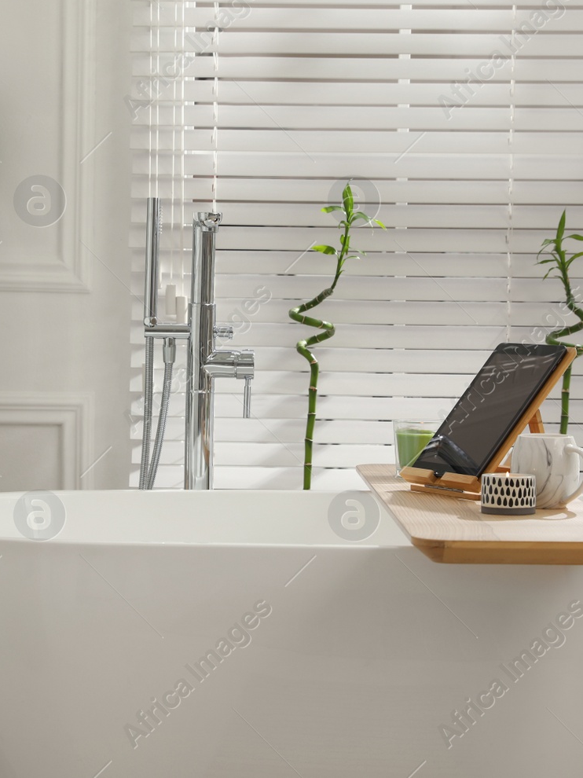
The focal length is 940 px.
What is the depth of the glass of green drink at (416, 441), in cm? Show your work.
Edge pixels: (400, 420), (400, 471)
Real size ≈ 9.9 cm
Apparent size = 471 - 420 = 51 px
Depth = focal length * real size / apparent size = 940 * 9.9 / 51 = 182.5 cm
